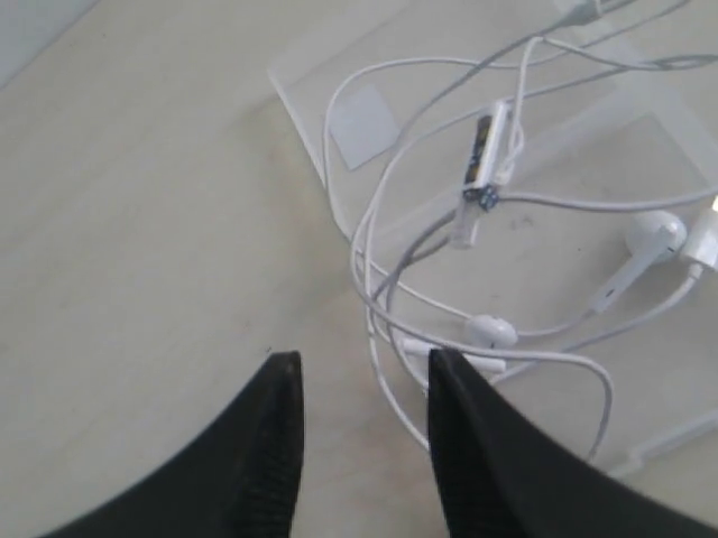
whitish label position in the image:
(365, 118)
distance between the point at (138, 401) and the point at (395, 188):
13.6 cm
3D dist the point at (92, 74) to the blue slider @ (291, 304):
blue slider not visible
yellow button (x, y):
no yellow button in view
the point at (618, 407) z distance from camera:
16.5 cm
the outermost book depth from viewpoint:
outermost book not visible
